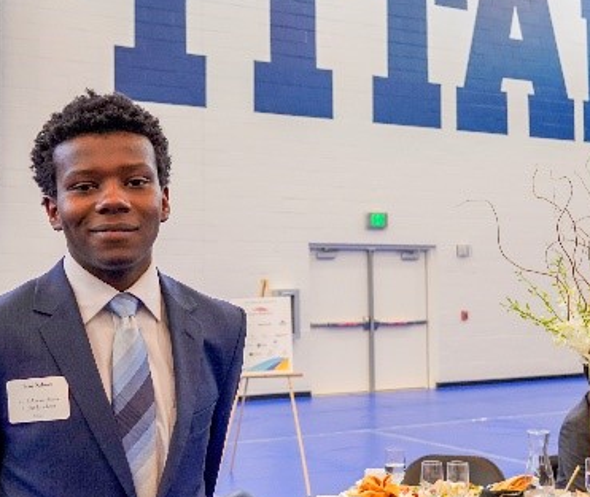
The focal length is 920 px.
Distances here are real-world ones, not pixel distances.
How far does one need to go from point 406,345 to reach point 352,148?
2.71 metres

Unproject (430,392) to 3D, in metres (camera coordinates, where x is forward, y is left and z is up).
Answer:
(11.80, -1.74, -1.86)

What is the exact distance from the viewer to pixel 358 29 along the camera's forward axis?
1175 centimetres

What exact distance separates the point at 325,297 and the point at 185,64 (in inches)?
132

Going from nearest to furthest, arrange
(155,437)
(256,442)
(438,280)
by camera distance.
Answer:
1. (155,437)
2. (256,442)
3. (438,280)

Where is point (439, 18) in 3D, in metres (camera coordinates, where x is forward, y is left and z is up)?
(12.33, -1.93, 3.08)

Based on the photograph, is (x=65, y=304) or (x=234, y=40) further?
(x=234, y=40)

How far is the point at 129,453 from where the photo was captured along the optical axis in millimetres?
1352

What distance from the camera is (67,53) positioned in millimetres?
9958

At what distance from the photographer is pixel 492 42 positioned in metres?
12.7

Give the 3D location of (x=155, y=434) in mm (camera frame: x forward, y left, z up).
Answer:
(1383, 209, -279)

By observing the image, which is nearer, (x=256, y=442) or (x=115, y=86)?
(x=256, y=442)

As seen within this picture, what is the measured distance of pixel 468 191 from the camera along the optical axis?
12573 mm

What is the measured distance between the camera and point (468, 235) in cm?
1256

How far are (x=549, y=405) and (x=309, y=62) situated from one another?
5.02 meters

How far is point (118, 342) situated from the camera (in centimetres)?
140

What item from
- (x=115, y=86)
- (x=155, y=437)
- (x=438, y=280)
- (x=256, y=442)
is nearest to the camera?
(x=155, y=437)

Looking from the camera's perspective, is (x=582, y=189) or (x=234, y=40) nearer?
(x=234, y=40)

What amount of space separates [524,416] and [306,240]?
3.41 meters

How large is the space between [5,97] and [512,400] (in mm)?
6661

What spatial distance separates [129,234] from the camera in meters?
1.38

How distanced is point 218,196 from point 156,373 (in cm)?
943

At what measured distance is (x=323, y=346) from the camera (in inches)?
455
